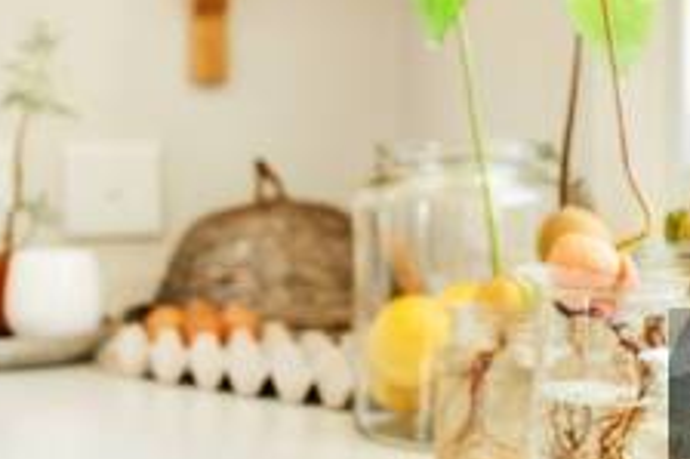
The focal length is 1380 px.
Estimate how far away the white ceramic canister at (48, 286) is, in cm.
136.0
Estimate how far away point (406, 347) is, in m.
0.998
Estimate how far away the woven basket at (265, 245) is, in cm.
139.4
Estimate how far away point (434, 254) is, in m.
1.098
